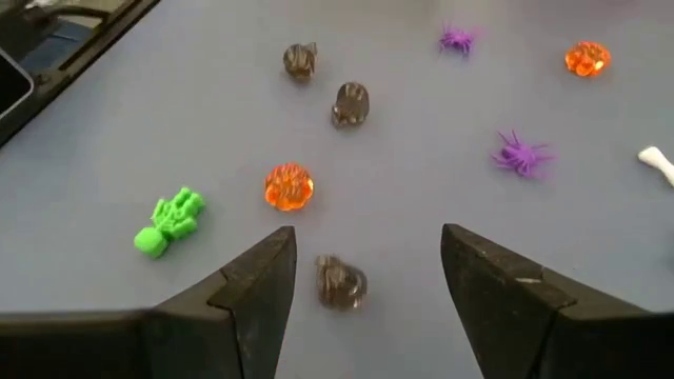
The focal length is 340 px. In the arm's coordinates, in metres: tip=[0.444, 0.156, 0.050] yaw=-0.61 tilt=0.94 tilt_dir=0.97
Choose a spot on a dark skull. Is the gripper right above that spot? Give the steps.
Dark skull: at (341, 283)
Where the gripper would land: (362, 285)
Gap right in the picture ≈ -0.009 m
Gap up in the picture ≈ 0.000 m
Picture right, in the arm's axes = (cos(yaw), sin(yaw)) = (cos(-0.61), sin(-0.61)) = (0.820, -0.573)
Picture up, in the arm's axes = (-sin(yaw), cos(yaw)) = (0.573, 0.820)
Move = gap right × picture right + gap up × picture up = -0.009 × (0.820, -0.573) + 0.000 × (0.573, 0.820) = (-0.007, 0.005) m
New position = tip + move = (0.444, 0.156) + (-0.007, 0.005) = (0.437, 0.161) m
Length of the move = √((-0.007)² + 0.005²) = 0.009 m
Lined up (within 0.02 m)? 0.009 < 0.02, so yes
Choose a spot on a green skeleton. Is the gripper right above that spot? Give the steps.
Green skeleton: at (169, 222)
Where the gripper would land: (362, 285)
Gap right in the picture ≈ -0.086 m
Gap up in the picture ≈ 0.028 m
Picture right, in the arm's axes = (cos(yaw), sin(yaw)) = (cos(-0.61), sin(-0.61)) = (0.820, -0.573)
Picture up, in the arm's axes = (-sin(yaw), cos(yaw)) = (0.573, 0.820)
Move = gap right × picture right + gap up × picture up = -0.086 × (0.820, -0.573) + 0.028 × (0.573, 0.820) = (-0.054, 0.072) m
New position = tip + move = (0.444, 0.156) + (-0.054, 0.072) = (0.390, 0.228) m
Length of the move = √((-0.054)² + 0.072²) = 0.090 m
Lined up (within 0.02 m)? 0.090 ≥ 0.02, so no
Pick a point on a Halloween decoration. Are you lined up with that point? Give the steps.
Halloween decoration: at (289, 186)
Where the gripper would land: (362, 285)
Gap right in the picture ≈ -0.035 m
Gap up in the picture ≈ 0.048 m
Picture right, in the arm's axes = (cos(yaw), sin(yaw)) = (cos(-0.61), sin(-0.61)) = (0.820, -0.573)
Picture up, in the arm's axes = (-sin(yaw), cos(yaw)) = (0.573, 0.820)
Move = gap right × picture right + gap up × picture up = -0.035 × (0.820, -0.573) + 0.048 × (0.573, 0.820) = (-0.001, 0.059) m
New position = tip + move = (0.444, 0.156) + (-0.001, 0.059) = (0.443, 0.215) m
Length of the move = √((-0.001)² + 0.059²) = 0.059 m
Lined up (within 0.02 m)? 0.059 ≥ 0.02, so no
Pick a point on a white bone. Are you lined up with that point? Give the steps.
White bone: at (656, 159)
Where the gripper would land: (362, 285)
Gap right in the picture ≈ 0.156 m
Gap up in the picture ≈ 0.066 m
Picture right, in the arm's axes = (cos(yaw), sin(yaw)) = (cos(-0.61), sin(-0.61)) = (0.820, -0.573)
Picture up, in the arm's axes = (-sin(yaw), cos(yaw)) = (0.573, 0.820)
Move = gap right × picture right + gap up × picture up = 0.156 × (0.820, -0.573) + 0.066 × (0.573, 0.820) = (0.166, -0.035) m
New position = tip + move = (0.444, 0.156) + (0.166, -0.035) = (0.610, 0.121) m
Length of the move = √(0.166² + (-0.035)²) = 0.170 m
Lined up (within 0.02 m)? 0.170 ≥ 0.02, so no
